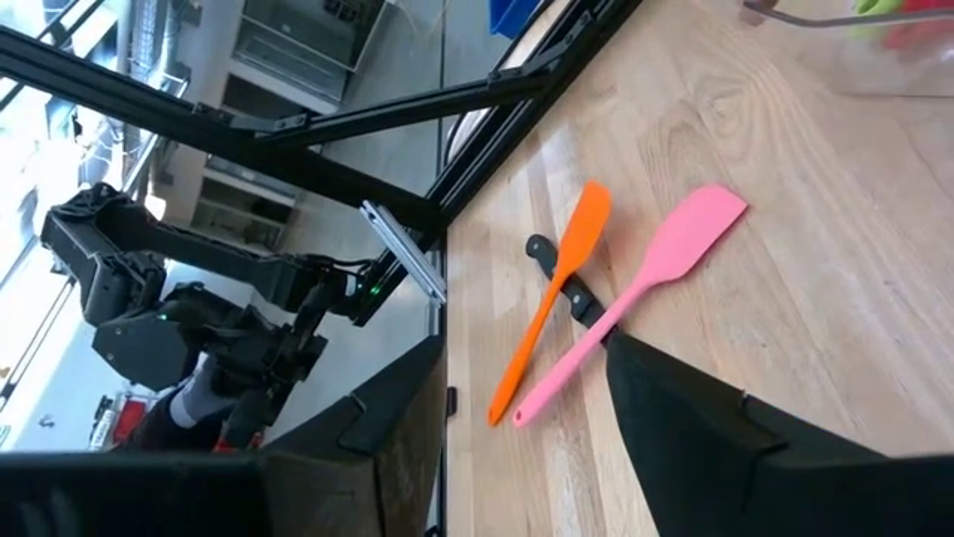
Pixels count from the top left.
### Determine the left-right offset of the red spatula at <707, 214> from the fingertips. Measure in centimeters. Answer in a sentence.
Seen from the wrist camera, the red spatula at <707, 214> is offset from the fingertips by 11.9 centimetres right.

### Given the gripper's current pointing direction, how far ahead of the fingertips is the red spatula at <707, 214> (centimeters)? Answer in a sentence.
For the fingertips to be even with the red spatula at <707, 214>, the arm must advance 17.1 centimetres.

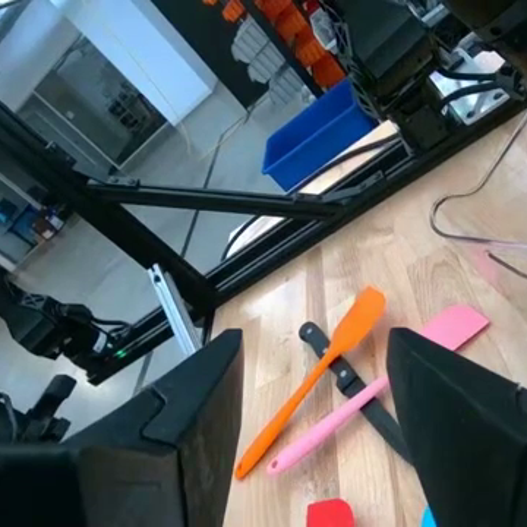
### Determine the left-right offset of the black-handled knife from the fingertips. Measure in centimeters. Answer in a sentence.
Seen from the wrist camera, the black-handled knife is offset from the fingertips by 5.6 centimetres right.

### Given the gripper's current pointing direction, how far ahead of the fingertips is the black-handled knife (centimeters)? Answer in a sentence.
For the fingertips to be even with the black-handled knife, the arm must advance 23.6 centimetres.

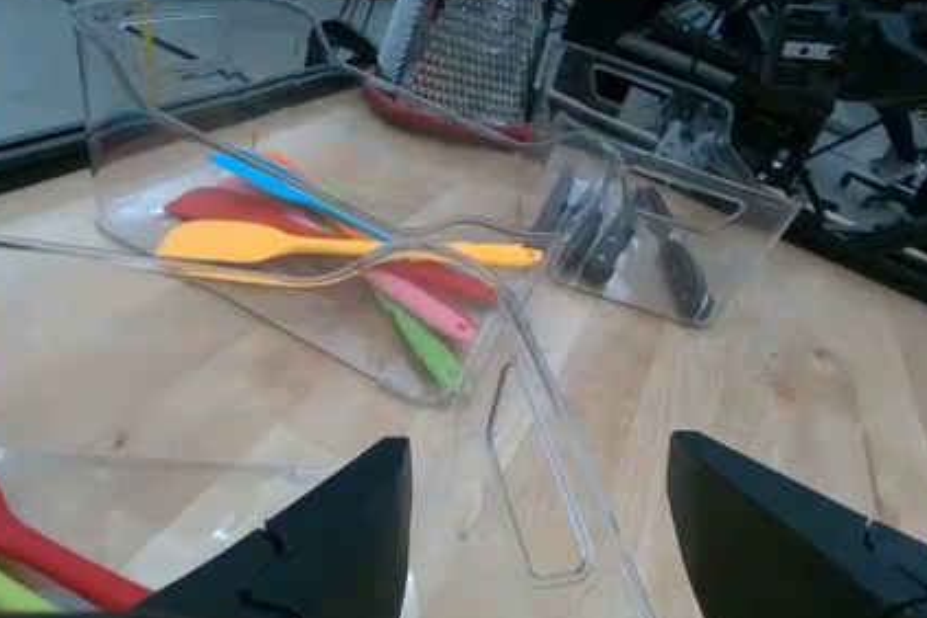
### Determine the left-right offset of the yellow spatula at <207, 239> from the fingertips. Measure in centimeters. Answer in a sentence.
Seen from the wrist camera, the yellow spatula at <207, 239> is offset from the fingertips by 15.1 centimetres left.

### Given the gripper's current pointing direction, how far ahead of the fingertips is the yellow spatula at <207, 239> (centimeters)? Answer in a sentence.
For the fingertips to be even with the yellow spatula at <207, 239>, the arm must advance 27.6 centimetres.

